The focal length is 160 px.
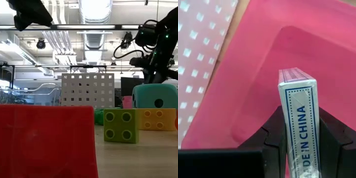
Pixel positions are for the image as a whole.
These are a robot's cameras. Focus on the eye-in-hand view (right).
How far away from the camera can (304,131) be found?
77mm

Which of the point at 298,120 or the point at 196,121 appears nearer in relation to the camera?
the point at 298,120

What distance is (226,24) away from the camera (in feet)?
0.72

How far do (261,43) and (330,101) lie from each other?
0.12 m

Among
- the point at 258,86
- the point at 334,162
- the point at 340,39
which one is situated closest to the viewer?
the point at 334,162

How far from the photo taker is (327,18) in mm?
188

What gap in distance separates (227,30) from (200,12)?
0.186 ft

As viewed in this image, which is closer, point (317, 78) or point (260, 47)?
point (317, 78)

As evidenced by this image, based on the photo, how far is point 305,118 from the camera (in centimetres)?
7.6

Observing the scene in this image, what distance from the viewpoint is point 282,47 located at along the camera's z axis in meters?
0.21

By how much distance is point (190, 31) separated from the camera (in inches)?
6.79

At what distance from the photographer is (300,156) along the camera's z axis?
80mm

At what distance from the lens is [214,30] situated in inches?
7.99

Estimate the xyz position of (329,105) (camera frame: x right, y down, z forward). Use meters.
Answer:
(0.075, 0.019, 0.185)

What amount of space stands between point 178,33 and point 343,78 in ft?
0.59

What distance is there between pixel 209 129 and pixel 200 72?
0.259 feet

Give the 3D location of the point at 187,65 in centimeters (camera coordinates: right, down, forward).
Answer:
(-8.5, -2.5, 18.6)

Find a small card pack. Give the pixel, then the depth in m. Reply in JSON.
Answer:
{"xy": [297, 108], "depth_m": 0.075}
